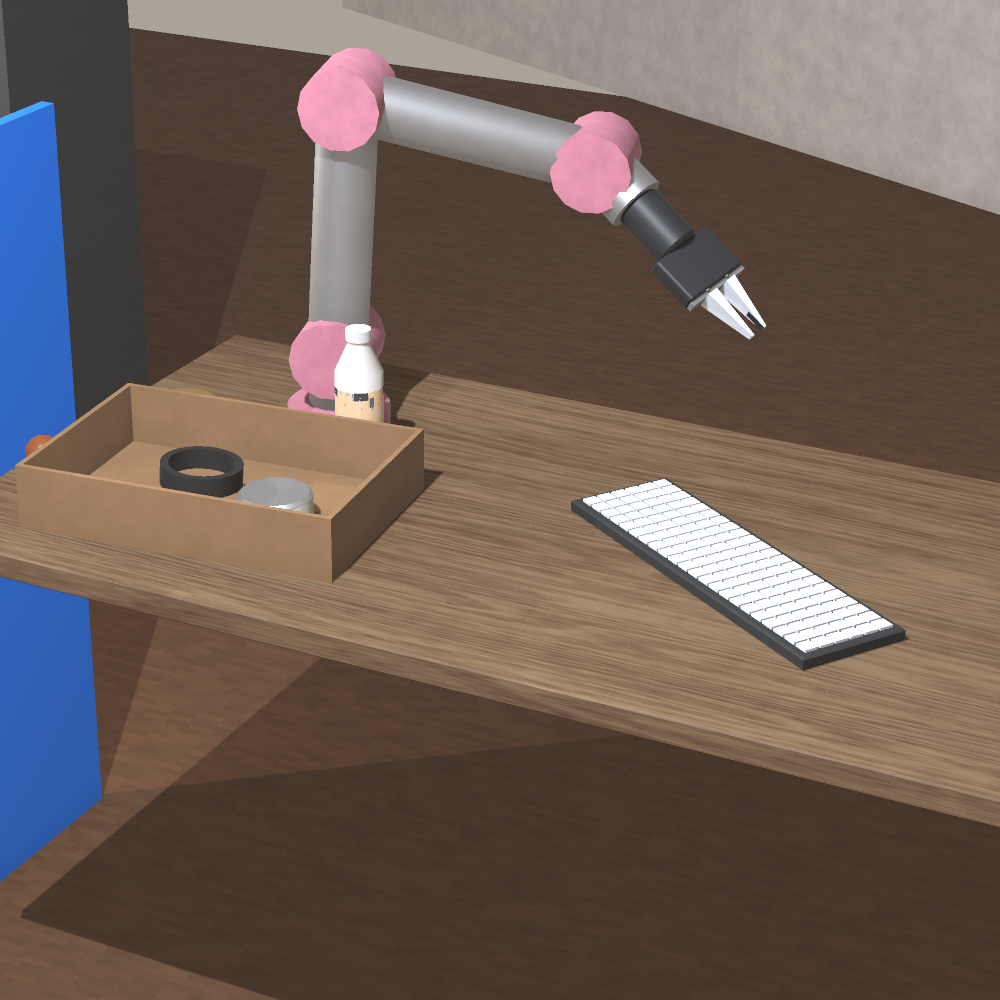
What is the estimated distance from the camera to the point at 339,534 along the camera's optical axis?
8.636 ft

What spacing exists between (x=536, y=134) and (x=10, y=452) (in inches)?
37.05

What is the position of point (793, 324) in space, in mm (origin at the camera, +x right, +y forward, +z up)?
(668, 5630, 399)

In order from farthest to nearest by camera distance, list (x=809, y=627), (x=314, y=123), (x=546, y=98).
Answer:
(x=546, y=98)
(x=314, y=123)
(x=809, y=627)

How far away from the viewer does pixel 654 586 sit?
2633 millimetres

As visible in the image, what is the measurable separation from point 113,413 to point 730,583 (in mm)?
784

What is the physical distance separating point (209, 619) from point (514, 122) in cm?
70.1

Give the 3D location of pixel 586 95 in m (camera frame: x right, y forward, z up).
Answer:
(0.258, 7.365, 1.204)

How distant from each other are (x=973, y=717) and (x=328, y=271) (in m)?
0.962

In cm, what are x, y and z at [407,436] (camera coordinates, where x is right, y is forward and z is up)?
(-10.6, 282.8, 7.3)

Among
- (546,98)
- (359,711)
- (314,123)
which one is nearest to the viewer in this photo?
(314,123)

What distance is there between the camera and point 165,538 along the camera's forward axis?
105.87 inches

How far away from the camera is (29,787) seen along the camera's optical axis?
11.720ft

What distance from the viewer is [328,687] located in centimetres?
407.8

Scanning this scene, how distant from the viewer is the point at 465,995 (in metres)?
3.314

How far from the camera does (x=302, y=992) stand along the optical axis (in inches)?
130.60

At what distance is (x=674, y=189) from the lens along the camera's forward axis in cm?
653.8

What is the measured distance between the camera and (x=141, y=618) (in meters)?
4.295

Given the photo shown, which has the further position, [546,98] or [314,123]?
[546,98]

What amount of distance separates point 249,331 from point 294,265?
452 millimetres

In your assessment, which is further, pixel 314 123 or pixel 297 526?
pixel 314 123

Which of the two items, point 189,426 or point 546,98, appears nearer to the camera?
point 189,426

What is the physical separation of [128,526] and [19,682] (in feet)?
2.863
